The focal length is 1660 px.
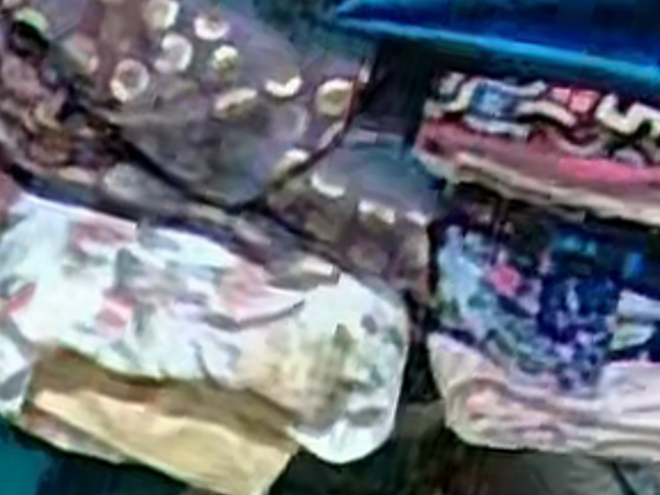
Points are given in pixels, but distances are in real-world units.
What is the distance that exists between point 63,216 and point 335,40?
0.149 m

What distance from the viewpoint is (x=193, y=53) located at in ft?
2.437

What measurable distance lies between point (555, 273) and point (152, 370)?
7.61 inches

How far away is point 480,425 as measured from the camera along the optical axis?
0.795 metres

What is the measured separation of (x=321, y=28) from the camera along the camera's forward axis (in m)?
0.756

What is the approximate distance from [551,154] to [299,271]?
129mm

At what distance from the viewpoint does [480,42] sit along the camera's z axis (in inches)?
30.18

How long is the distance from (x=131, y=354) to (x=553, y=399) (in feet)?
0.661

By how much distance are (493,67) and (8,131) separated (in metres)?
0.223

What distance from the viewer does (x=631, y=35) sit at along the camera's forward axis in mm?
786

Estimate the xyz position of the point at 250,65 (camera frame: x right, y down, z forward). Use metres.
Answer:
(-0.035, -0.081, 0.742)

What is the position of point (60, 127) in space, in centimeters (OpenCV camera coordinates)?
(-11.9, -5.4, 74.9)

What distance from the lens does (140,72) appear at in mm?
737

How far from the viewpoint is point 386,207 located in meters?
0.759

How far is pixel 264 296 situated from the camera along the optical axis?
0.764 metres

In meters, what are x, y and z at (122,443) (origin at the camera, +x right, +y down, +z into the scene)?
(-0.098, 0.093, 0.797)

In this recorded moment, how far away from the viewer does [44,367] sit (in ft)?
2.477

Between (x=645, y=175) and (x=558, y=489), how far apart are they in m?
0.356
